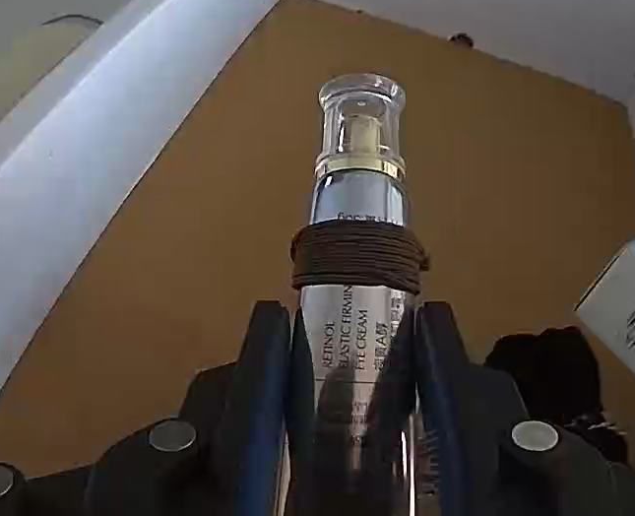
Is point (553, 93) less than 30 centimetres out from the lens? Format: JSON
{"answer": false}

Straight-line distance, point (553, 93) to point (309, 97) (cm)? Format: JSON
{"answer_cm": 19.6}

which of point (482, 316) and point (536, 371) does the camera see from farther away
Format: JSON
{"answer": "point (482, 316)"}

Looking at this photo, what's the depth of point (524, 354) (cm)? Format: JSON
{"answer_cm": 25.3}

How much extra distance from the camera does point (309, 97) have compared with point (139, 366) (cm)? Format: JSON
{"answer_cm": 12.3}

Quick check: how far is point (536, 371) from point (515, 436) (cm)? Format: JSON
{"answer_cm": 17.6}

